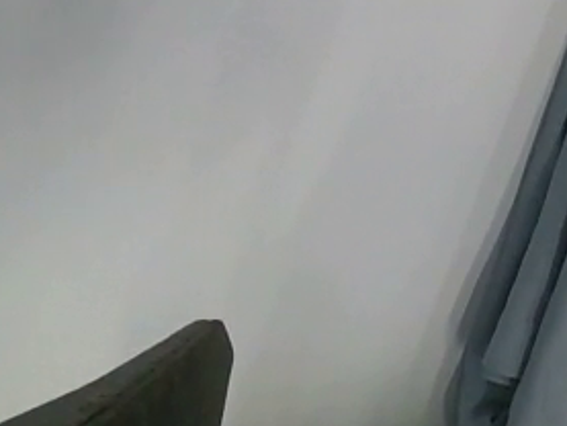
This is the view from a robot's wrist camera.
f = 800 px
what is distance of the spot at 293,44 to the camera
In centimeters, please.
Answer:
21.8 cm.
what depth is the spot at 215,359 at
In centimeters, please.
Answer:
14.8 cm.
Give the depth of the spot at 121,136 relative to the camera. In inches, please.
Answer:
8.0 in.
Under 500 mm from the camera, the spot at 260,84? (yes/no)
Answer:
Yes.
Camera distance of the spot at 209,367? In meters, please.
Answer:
0.143 m.
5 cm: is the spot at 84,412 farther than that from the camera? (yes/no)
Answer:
Yes.
